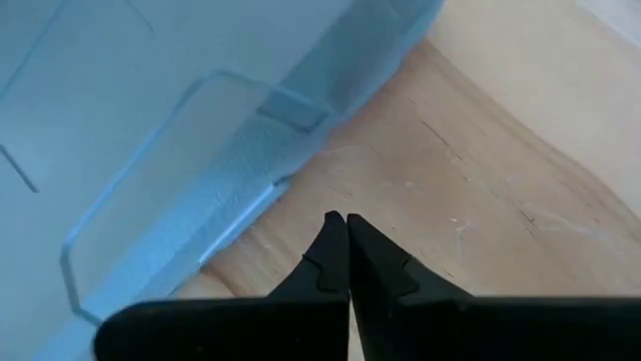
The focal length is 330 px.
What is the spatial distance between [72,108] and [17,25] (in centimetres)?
5.9

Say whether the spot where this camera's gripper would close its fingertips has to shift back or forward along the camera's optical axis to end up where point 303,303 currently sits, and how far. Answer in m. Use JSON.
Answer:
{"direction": "back", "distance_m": 0.072}

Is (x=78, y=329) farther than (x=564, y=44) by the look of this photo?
Yes

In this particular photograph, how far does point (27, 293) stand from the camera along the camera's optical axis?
0.179 m

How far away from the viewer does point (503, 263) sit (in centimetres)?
11.6

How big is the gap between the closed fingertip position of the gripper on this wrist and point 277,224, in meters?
0.040

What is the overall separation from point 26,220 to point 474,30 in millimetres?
239

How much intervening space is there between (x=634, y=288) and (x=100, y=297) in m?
0.226

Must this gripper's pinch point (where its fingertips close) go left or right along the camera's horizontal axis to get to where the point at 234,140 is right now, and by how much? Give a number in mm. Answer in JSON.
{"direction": "left", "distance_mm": 47}

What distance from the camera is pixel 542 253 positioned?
11.3 cm

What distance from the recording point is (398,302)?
0.060 m

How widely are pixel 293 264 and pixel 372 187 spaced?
4.6cm

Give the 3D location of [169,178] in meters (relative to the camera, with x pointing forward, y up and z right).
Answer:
(0.152, 0.001, -0.070)

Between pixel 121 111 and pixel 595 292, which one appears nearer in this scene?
pixel 595 292

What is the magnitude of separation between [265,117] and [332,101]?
0.029m

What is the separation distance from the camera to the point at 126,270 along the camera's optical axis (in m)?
0.159

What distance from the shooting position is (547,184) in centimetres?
11.2

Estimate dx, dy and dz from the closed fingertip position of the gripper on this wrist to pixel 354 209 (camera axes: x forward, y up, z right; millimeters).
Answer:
(20, 7, 3)

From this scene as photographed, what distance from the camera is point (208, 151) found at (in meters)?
0.146

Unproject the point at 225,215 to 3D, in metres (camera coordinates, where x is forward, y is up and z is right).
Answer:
(0.143, -0.015, -0.041)

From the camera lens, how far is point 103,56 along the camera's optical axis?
0.157 metres

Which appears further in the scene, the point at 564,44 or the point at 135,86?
the point at 135,86

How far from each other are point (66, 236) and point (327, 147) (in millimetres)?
149

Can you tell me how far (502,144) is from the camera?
11.6cm

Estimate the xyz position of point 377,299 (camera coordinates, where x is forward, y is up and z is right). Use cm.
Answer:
(7.2, -2.6, 1.3)
